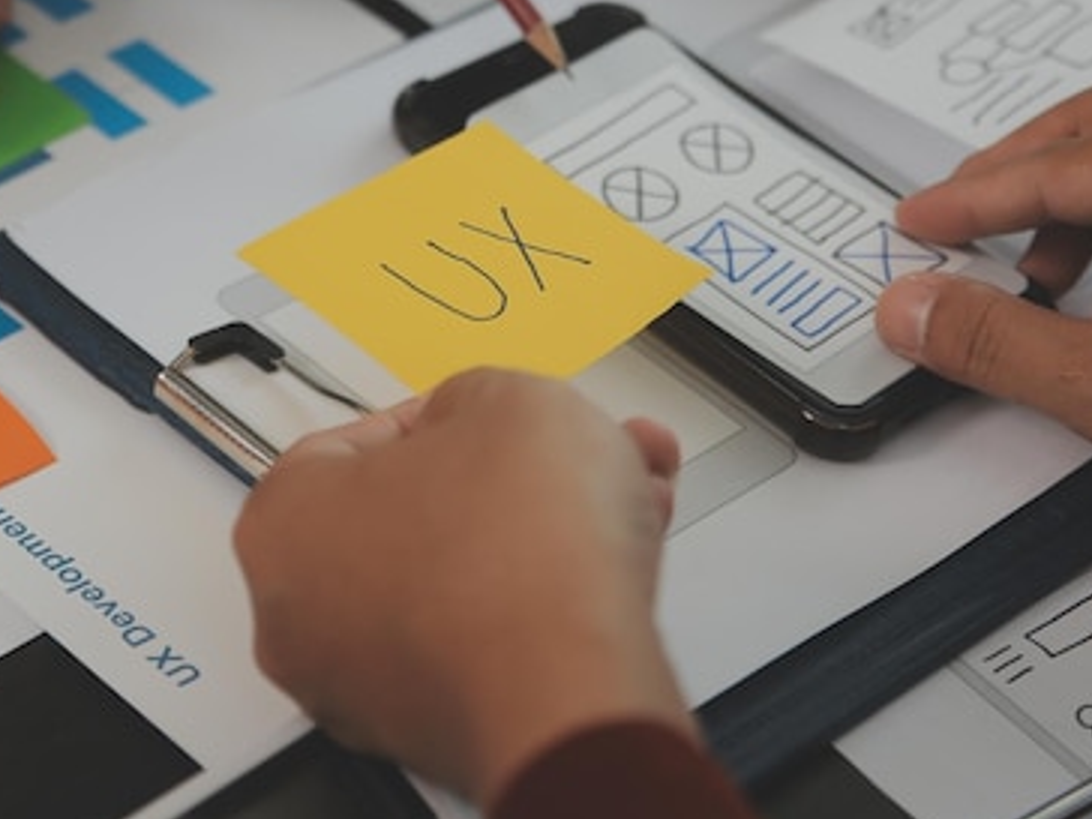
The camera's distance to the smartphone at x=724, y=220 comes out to 74.4 centimeters.
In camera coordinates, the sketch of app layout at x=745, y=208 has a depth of 74.8 centimeters.
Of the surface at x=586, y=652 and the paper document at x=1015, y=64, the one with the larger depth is the paper document at x=1015, y=64.
